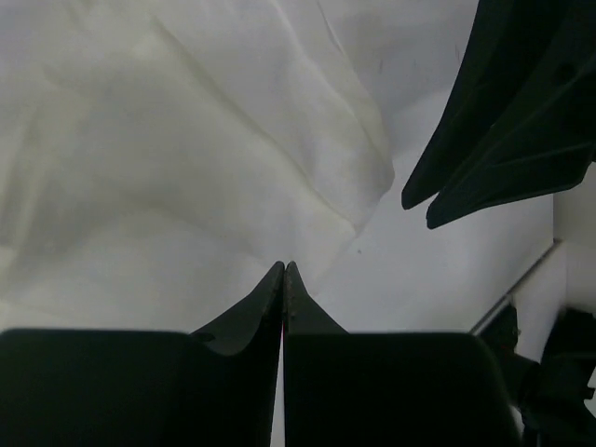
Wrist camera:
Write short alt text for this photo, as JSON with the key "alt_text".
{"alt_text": "Dim view from a gripper camera, with dark gripper fingers near pale, creased fabric-like material on a light surface"}
Work out how far pixel (353,230) is from the camera's viewpoint. (Unit: centimetres) A rough figure will do.
Pixel (353,230) lies at roughly 32 cm from the camera.
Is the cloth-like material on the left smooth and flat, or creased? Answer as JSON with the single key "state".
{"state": "creased"}
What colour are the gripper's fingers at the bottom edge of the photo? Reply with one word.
Black
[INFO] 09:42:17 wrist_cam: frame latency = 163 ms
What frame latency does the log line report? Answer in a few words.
163 ms
Of pixel (273,153) and the spot at (178,150), which is a longer way from the camera?
Of pixel (273,153) and the spot at (178,150), the one sitting further away is pixel (273,153).
